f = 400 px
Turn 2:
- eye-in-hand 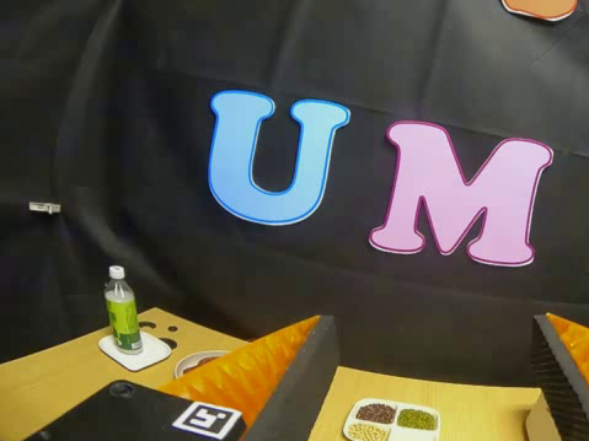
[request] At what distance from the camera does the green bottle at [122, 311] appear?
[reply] Roughly 0.764 m
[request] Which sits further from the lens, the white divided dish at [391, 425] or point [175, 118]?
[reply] Point [175, 118]
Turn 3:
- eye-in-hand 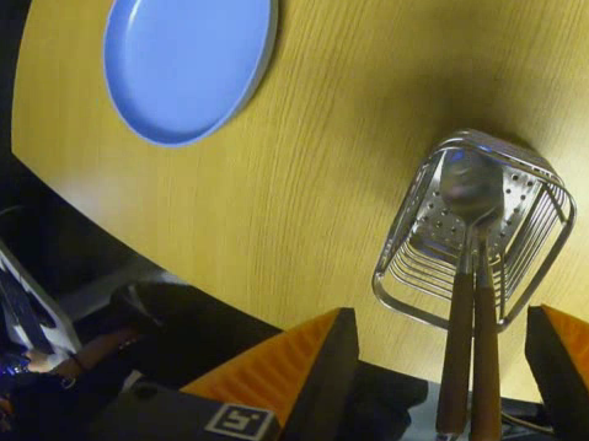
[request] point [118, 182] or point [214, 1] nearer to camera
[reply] Point [214, 1]
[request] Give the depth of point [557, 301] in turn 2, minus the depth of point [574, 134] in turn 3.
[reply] 0.537 m
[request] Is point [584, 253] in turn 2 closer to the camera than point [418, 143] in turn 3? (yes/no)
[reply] No
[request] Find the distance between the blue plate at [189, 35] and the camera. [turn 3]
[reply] Roughly 0.322 m
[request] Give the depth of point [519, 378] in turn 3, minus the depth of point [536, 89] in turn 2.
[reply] -0.371 m
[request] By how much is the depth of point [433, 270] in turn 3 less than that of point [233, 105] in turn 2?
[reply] 0.613 m
